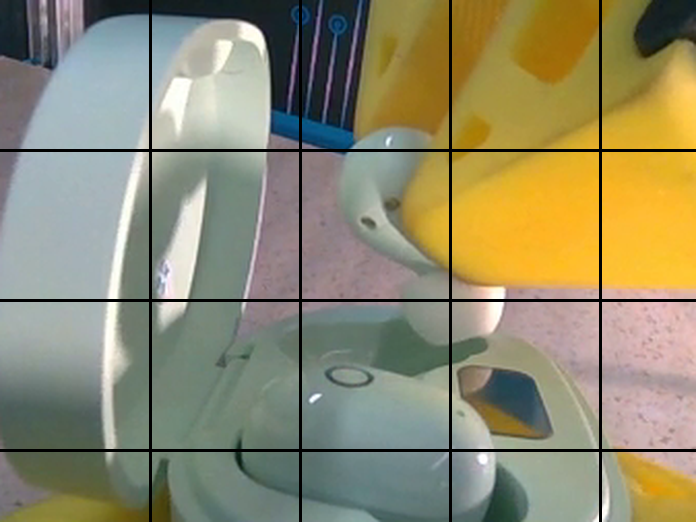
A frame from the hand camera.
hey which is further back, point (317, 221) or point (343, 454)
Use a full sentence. In this photo, of point (317, 221) and point (343, 454), the more distant one is point (317, 221).
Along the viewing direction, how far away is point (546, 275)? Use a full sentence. Point (546, 275) lies at roughly 88 millimetres from the camera.
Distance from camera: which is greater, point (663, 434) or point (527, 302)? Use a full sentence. Between point (663, 434) and point (527, 302), the one lying at greater depth is point (527, 302).
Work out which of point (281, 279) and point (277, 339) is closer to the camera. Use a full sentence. Of point (277, 339) and point (281, 279), the one nearer the lens is point (277, 339).
